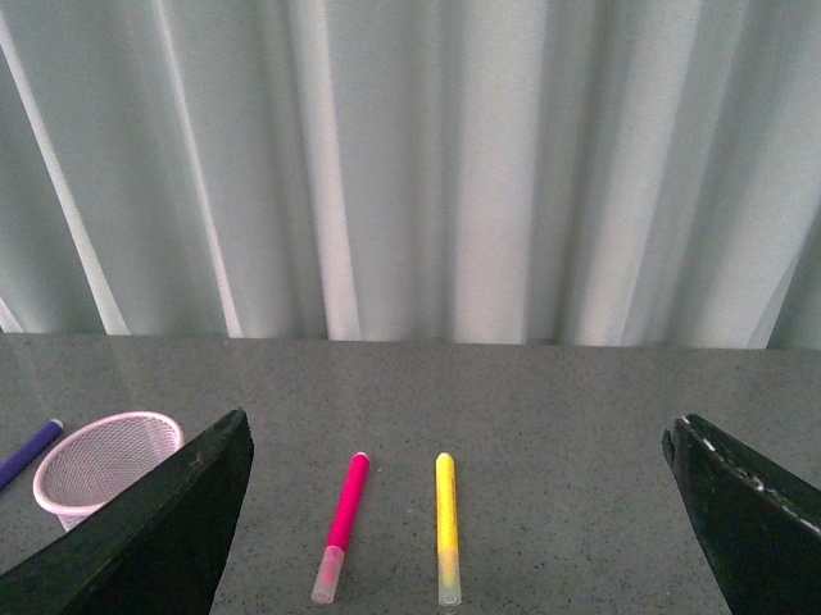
In the wrist view, the vertical jog that puts the tool tip in line with the pink pen seen at (343, 525) is 27 cm down.
The camera depth at the pink pen seen at (343, 525) is 40 cm.
To bring the tool in line with the pink pen seen at (343, 525), nudge it left.
